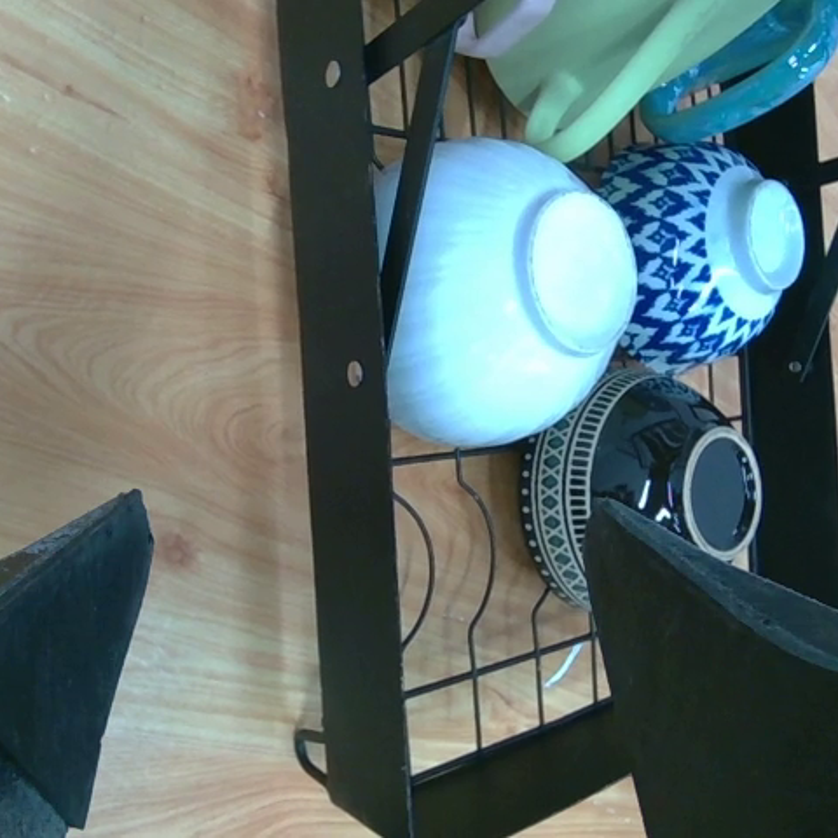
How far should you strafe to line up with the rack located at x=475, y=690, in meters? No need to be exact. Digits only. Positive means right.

+0.04

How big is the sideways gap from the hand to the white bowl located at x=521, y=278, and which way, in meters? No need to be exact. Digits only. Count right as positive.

+0.05

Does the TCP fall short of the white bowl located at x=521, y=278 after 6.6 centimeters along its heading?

yes

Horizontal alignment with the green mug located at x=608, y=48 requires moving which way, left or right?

right

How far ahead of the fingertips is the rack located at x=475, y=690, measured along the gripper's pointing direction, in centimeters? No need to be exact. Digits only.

3

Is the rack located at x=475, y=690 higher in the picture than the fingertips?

no

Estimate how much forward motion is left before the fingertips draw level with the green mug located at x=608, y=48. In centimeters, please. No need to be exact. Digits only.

20

